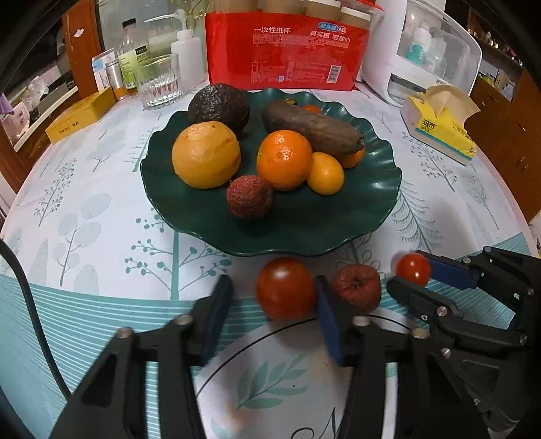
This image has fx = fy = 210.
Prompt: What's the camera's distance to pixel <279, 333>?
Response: ~11.2 centimeters

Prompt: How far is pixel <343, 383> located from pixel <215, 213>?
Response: ~14.1 centimeters

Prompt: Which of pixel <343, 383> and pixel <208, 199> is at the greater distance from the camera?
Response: pixel <208, 199>

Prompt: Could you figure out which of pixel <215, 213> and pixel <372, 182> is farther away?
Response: pixel <372, 182>

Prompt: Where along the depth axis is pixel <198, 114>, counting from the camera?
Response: ~15.4 centimeters

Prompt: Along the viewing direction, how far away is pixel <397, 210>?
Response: ~16.5 centimeters

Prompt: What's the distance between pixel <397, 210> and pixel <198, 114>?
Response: ~19.9 centimeters

